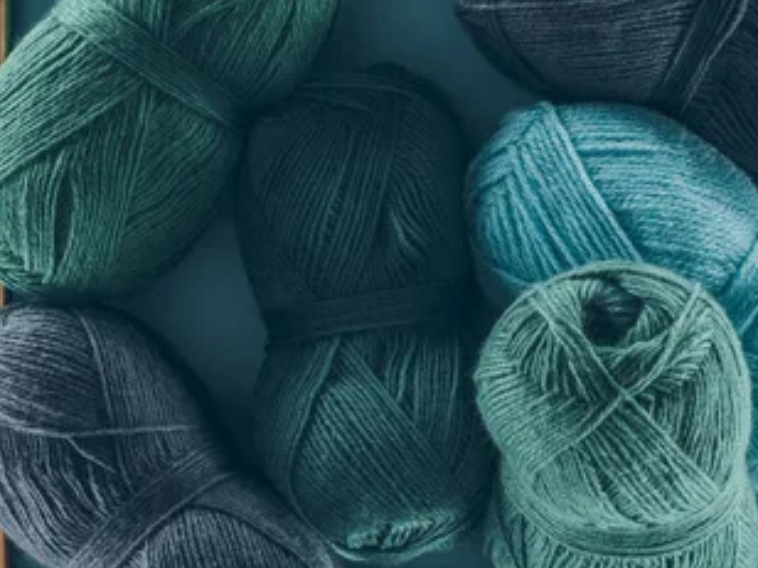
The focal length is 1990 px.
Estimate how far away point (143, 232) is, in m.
0.586
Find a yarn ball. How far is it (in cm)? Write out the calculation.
Pixel: (365, 313)
Edges: (345, 77), (390, 559)
Size in pixels = √((390 − 345)² + (559 − 77)²) = 484 px
True size ≈ 14.5 cm
Distance from the camera = focal length × true size ÷ size in pixels = 1990 × 14.5 ÷ 484 = 59.6 cm
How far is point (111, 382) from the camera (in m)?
0.586
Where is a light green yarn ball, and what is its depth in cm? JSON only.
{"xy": [148, 74], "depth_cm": 57.0}
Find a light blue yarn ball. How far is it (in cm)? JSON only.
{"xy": [756, 266], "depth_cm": 58.2}
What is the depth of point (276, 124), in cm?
60.0
